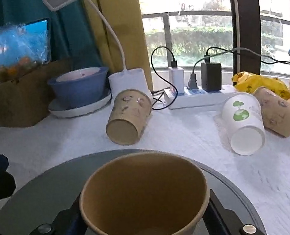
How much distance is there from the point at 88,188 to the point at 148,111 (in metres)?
0.240

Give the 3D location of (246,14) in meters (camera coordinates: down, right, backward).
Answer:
(-0.287, 0.265, -0.393)

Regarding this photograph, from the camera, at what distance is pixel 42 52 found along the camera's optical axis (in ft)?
1.551

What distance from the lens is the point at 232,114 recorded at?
248 millimetres

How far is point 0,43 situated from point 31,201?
1.765 ft

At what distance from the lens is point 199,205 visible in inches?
3.85

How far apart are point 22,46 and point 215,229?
60.8 centimetres

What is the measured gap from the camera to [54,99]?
0.492 metres

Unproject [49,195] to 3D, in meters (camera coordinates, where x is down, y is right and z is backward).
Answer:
(0.098, -0.125, -0.203)

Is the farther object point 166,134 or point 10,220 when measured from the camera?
point 166,134

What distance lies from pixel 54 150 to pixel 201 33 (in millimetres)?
1640

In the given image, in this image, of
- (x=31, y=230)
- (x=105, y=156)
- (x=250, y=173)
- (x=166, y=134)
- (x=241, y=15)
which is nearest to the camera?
(x=31, y=230)

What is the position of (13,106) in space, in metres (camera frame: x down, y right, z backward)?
(-0.041, -0.333, -0.392)

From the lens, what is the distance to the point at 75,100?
1.407 feet

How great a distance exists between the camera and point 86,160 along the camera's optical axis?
10.53 inches

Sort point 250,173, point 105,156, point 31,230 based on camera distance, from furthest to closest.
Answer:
point 105,156, point 250,173, point 31,230

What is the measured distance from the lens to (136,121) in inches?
11.24

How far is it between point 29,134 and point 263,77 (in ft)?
1.821

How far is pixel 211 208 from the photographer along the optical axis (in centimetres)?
8.6

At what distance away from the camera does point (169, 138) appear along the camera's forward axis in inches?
11.86

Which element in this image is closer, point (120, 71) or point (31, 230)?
point (31, 230)

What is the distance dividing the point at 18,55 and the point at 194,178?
572mm

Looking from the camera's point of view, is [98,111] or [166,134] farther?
[98,111]
